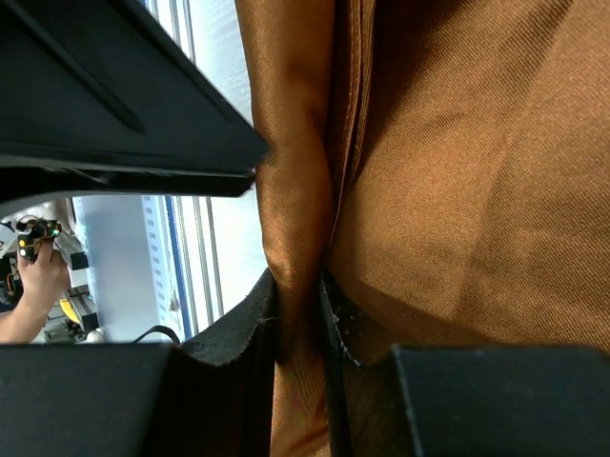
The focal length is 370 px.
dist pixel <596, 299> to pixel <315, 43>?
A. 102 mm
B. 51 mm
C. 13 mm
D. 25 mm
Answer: A.
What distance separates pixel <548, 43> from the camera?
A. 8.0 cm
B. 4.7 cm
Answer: A.
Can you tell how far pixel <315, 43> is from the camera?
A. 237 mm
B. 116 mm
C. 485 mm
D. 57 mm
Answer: B.
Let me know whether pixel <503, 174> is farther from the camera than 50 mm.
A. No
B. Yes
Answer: B.
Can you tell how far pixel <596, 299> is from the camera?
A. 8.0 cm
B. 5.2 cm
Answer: A.
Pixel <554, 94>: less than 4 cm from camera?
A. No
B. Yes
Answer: A.
